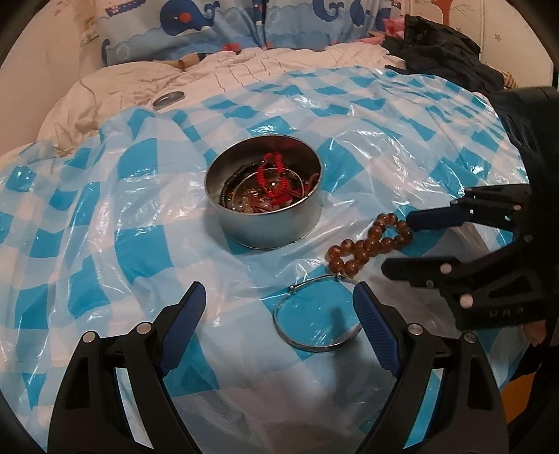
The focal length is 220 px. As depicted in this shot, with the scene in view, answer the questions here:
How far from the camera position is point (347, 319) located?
130 mm

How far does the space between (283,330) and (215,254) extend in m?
0.084

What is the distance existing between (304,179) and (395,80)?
680 mm

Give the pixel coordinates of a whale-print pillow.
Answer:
(227,24)

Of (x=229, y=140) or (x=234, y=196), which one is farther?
(x=229, y=140)

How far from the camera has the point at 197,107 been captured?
0.410 metres

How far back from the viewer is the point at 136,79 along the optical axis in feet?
1.977

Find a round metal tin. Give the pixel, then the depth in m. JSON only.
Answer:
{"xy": [267, 223], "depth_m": 0.151}

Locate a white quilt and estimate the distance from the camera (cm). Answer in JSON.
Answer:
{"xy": [139, 80], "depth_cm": 60.7}

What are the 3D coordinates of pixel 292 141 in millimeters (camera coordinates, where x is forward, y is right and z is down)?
(192, 14, -82)

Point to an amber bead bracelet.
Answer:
(370, 244)

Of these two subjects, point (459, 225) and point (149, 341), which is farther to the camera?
point (459, 225)

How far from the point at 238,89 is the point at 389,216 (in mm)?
490

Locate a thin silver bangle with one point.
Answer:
(316, 343)

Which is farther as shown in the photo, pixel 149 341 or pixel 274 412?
pixel 274 412

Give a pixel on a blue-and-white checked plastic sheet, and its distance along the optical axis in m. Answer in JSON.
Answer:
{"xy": [104, 217], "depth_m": 0.169}

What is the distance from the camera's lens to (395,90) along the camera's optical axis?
409 millimetres

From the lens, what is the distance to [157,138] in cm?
21.5

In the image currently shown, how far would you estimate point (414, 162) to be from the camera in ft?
0.675

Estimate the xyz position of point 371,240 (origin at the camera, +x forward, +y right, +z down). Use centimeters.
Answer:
(15.9, 7.4, 1.0)

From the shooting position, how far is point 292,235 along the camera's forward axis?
0.557 ft

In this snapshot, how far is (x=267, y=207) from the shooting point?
0.579 feet

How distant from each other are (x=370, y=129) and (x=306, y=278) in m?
0.195
